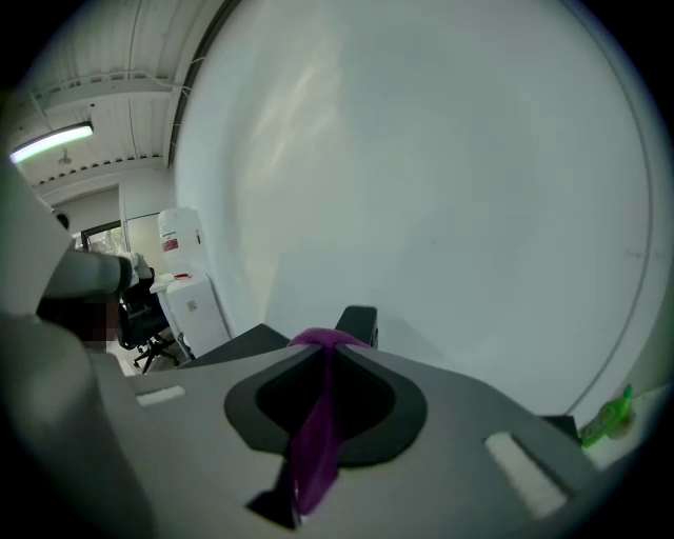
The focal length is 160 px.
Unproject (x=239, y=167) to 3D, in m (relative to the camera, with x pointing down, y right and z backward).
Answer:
(-0.270, -0.266, -0.351)

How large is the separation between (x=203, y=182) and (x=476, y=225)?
101.0 centimetres

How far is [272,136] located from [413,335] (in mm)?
432

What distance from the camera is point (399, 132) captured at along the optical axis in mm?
142

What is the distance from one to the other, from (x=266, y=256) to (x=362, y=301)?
257mm

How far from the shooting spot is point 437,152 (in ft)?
0.42

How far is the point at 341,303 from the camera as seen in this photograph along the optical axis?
26.1 cm

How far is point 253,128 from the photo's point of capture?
0.28 meters

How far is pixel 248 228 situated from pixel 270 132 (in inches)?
9.69

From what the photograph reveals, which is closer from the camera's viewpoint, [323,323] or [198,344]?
[323,323]

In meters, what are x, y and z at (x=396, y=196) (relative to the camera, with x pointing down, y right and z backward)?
(-0.082, 0.068, -0.168)

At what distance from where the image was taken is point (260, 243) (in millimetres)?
368

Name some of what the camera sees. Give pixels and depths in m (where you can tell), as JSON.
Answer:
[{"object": "cloth", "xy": [317, 426]}, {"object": "faucet", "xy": [358, 319], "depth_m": 0.161}]

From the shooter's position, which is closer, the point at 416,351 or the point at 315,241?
the point at 416,351

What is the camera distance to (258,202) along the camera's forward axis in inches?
13.07

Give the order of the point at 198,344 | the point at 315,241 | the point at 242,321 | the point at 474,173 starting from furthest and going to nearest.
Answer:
the point at 198,344, the point at 242,321, the point at 315,241, the point at 474,173

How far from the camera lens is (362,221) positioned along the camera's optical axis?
20.1 centimetres

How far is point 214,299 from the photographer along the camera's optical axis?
0.94 m
